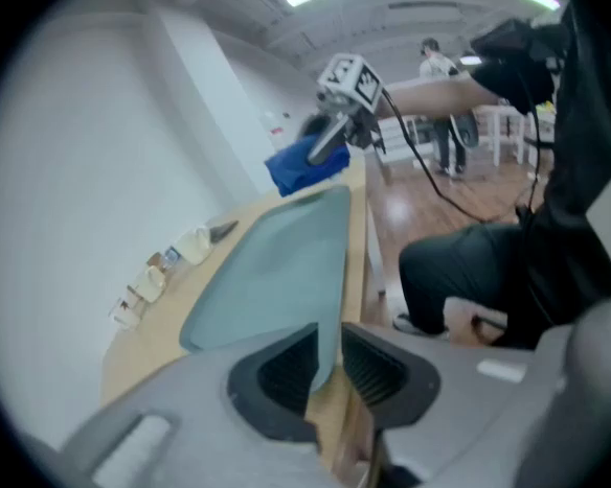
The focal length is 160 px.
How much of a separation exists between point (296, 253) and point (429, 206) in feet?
5.079

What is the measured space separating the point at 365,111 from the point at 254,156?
110.2 centimetres

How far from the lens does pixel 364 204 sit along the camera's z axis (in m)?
0.247

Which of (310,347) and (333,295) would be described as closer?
(310,347)

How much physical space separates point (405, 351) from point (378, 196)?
1.896m

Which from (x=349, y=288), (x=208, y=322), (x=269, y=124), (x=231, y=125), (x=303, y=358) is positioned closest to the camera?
(x=303, y=358)

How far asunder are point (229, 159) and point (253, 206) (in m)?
0.653

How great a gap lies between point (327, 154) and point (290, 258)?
0.586 ft

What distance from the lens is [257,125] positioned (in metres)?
1.128

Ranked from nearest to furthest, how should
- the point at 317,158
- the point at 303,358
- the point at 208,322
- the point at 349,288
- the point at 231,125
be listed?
the point at 303,358 → the point at 349,288 → the point at 208,322 → the point at 317,158 → the point at 231,125

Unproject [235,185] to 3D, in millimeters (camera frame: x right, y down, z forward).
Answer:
(-516, -430, 1082)

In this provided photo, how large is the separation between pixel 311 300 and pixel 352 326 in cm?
6.2

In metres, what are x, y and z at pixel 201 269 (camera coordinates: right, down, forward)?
(-0.272, 0.064, 0.372)

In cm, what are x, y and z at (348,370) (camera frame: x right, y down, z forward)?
(3.1, 9.6, 9.6)

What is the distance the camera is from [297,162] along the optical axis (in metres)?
0.238

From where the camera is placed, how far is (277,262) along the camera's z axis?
9.17 inches

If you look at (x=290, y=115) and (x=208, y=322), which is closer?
(x=208, y=322)

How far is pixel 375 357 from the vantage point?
0.066 metres

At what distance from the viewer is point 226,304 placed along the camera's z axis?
0.689 feet

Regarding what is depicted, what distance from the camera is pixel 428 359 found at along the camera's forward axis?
0.149 ft

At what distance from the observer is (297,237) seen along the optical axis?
261mm

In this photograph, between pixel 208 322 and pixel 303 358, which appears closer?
pixel 303 358

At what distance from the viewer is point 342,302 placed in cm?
13.7
